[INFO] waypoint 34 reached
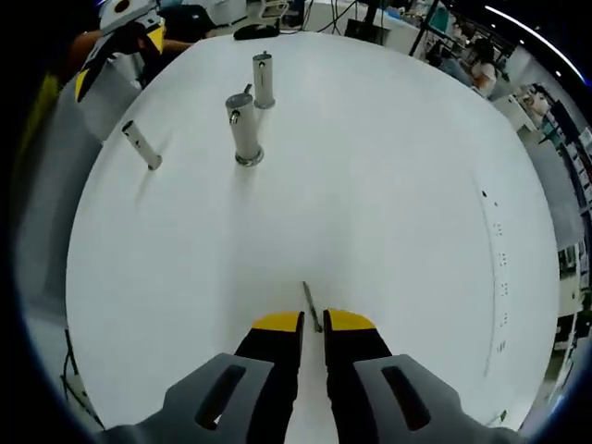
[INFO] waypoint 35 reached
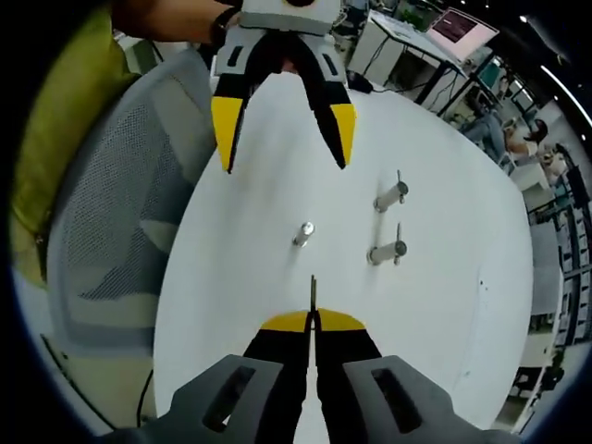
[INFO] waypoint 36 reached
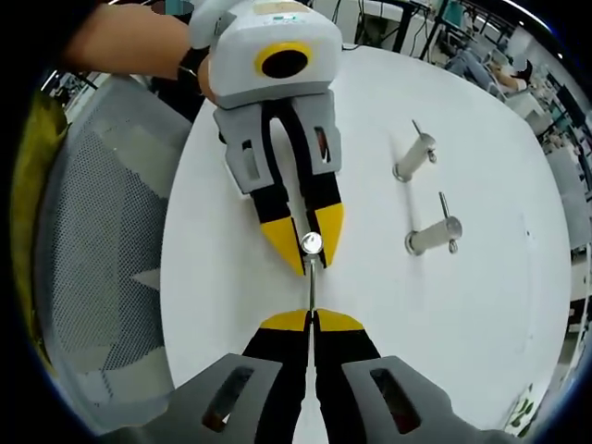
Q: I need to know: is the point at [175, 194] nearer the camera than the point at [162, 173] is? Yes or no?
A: Yes.
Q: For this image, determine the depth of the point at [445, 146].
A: 224 mm.
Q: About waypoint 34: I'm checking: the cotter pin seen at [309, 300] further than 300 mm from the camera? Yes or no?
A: No.
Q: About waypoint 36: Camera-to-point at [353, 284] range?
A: 171 mm.
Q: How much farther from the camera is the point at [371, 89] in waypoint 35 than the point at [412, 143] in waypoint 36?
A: 167 mm.
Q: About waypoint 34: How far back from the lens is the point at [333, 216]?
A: 154 mm.
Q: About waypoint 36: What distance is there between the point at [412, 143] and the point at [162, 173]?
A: 381 mm.
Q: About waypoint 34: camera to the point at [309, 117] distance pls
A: 191 mm.
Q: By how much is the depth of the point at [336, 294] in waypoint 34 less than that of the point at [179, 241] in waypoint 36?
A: 45 mm.
